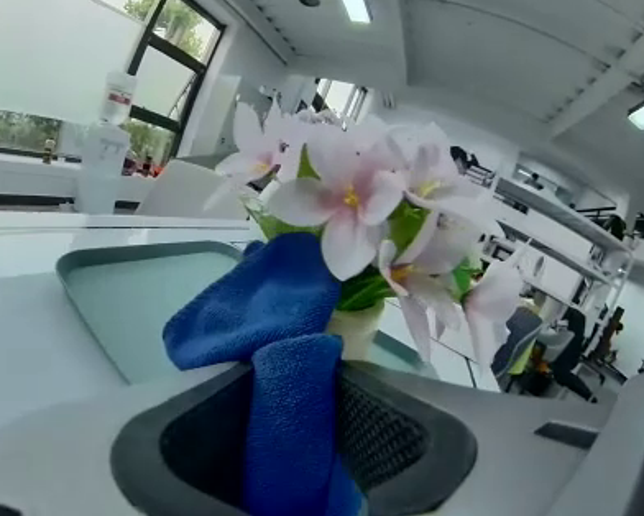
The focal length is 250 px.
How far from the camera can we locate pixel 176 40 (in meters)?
1.903

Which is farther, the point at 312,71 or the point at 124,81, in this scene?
the point at 312,71

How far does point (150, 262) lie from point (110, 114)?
2.207 metres

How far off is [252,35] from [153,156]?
2108 mm

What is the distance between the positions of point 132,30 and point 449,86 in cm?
377.0

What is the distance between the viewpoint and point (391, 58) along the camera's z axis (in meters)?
2.570

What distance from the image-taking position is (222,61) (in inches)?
92.24

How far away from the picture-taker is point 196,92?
249.4 cm

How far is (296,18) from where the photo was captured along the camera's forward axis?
2.275 m

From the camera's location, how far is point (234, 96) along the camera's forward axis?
232.7 cm

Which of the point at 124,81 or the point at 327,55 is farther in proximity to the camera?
the point at 327,55

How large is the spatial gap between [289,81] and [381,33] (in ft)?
6.499

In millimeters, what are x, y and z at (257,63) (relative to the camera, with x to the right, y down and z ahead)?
(-852, -2753, 2812)

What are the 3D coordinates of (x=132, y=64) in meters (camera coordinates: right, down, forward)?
(-1.875, -1.957, 1.632)

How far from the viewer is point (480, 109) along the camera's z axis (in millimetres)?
2659

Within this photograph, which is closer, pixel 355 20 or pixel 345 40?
pixel 355 20

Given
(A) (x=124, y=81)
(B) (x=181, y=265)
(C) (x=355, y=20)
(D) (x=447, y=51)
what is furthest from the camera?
(D) (x=447, y=51)

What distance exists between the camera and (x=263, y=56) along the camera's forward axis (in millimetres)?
2845

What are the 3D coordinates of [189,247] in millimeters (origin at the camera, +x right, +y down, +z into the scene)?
(-171, -12, 293)

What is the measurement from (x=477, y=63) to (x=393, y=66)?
114.8cm

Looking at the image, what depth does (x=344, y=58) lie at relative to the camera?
2.963 meters

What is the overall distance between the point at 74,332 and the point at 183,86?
11.346 feet

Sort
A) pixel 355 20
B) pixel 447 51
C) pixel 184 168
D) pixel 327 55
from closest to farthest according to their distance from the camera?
pixel 184 168
pixel 355 20
pixel 447 51
pixel 327 55
